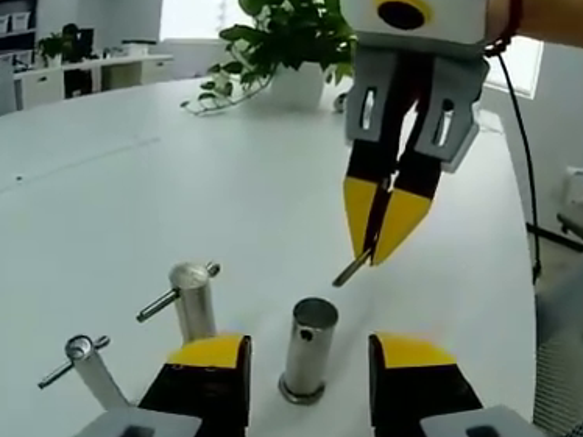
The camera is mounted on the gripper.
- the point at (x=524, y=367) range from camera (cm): 17.3
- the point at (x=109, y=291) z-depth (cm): 21.4
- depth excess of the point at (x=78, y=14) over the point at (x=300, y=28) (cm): 298.3
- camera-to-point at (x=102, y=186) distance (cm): 35.0
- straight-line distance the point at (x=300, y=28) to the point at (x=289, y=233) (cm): 58.4
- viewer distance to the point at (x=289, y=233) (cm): 30.9
